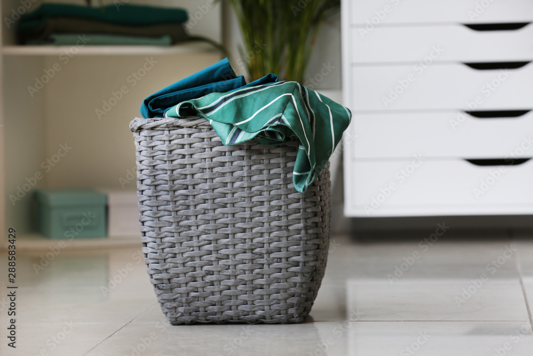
the laundry in basket depth from viewpoint: 1.80 meters
depth to the green striped cloth: 1.73 meters
the green storage box at [71, 213] → the laundry in basket at [236, 198] length: 1.25 meters
lens-to-green storage box distance: 2.89 meters
the box lid at [70, 197] depth value: 2.87 meters
closer to viewer the teal folded shirt at [198, 88] vs point [55, 16]: the teal folded shirt at [198, 88]
